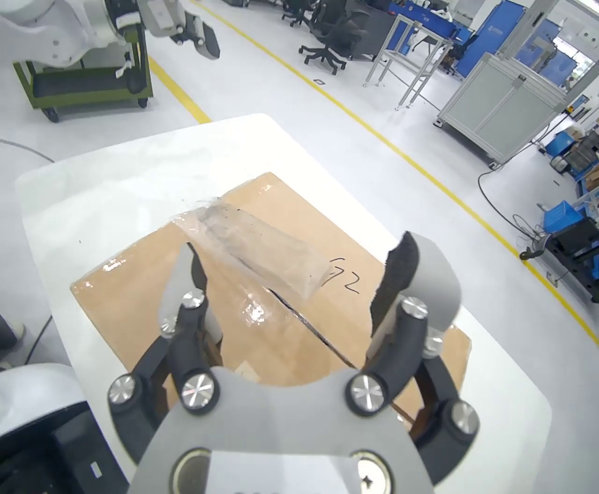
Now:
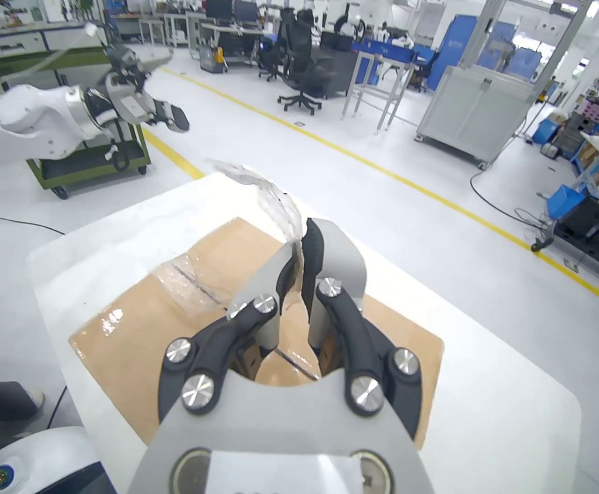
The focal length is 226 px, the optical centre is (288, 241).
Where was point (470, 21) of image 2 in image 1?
[516, 10]
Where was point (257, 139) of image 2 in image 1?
[271, 90]
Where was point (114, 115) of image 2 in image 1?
[137, 19]
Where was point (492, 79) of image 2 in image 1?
[526, 78]
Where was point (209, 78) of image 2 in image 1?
[227, 10]
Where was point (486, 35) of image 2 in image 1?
[532, 29]
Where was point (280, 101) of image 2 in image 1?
[301, 51]
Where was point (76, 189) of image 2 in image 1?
[69, 114]
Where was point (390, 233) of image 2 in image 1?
[391, 216]
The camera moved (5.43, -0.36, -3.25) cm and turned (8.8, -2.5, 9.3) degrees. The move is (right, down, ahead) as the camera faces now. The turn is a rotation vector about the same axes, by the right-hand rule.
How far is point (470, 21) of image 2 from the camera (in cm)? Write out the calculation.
In image 1: (516, 10)
Lens distortion: too large to triangulate
Estimated depth ≈ 376.5 cm
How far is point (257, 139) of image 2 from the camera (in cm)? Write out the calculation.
In image 1: (271, 90)
Lens distortion: too large to triangulate
Estimated depth ≈ 230.5 cm
